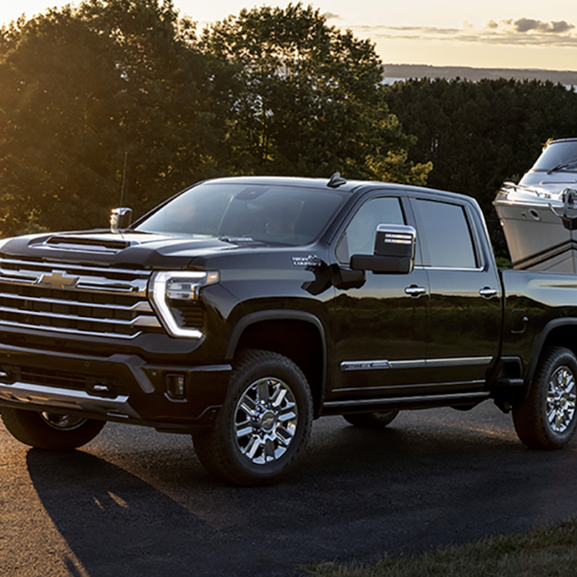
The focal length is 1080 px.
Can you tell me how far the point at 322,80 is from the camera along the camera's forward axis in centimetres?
5207

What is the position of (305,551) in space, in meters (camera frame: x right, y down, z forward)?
(0.09, 1.49, 6.09)

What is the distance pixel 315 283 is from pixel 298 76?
4538 centimetres

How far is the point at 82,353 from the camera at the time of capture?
698 centimetres

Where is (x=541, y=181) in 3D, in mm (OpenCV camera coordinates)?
(3912, -1645, 16600)

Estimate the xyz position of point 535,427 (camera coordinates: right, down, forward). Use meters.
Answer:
(2.26, 1.27, 9.82)

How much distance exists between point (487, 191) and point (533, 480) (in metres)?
65.6

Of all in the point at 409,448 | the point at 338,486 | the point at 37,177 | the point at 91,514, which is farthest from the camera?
the point at 37,177

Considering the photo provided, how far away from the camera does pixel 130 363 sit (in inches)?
268

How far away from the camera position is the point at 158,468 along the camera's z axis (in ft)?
26.2

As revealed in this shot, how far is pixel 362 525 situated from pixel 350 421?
14.0 ft

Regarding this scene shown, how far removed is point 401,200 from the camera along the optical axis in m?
8.77

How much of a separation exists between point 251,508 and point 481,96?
74.5m

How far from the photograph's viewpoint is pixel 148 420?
22.5 ft

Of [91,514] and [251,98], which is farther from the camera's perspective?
[251,98]

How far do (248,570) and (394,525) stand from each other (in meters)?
1.50

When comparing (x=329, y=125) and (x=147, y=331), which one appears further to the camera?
(x=329, y=125)

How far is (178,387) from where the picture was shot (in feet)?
22.4

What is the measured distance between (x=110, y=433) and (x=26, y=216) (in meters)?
39.4

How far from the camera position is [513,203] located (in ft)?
53.0

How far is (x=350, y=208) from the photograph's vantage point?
26.9 feet

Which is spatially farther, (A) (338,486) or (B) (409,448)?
(B) (409,448)

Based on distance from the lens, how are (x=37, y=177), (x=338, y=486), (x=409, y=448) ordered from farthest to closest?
(x=37, y=177)
(x=409, y=448)
(x=338, y=486)
